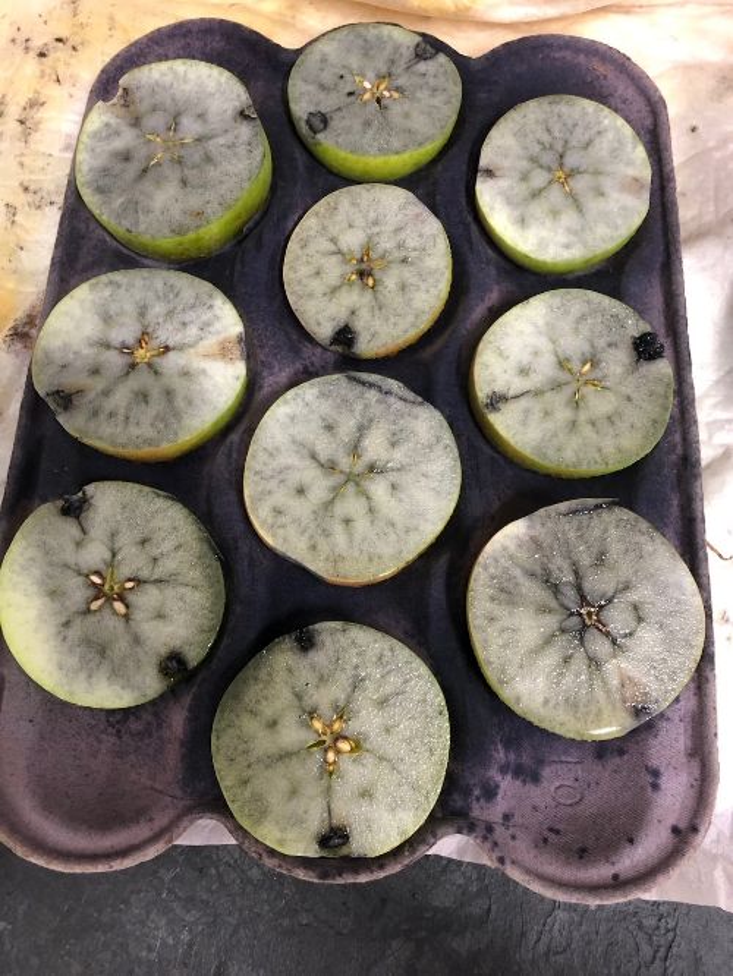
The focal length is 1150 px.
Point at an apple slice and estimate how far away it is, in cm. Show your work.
Location: (585, 619)
Opposite edges: (506, 528), (664, 707)
Size in the image = √((664 − 506)² + (707 − 528)²) = 239 px
Actual size ≈ 7.5 cm
Depth = focal length × actual size ÷ size in the image = 1150 × 7.5 ÷ 239 = 36.1 cm
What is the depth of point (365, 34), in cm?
41.6
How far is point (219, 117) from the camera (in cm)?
40.1
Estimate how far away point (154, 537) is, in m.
0.367
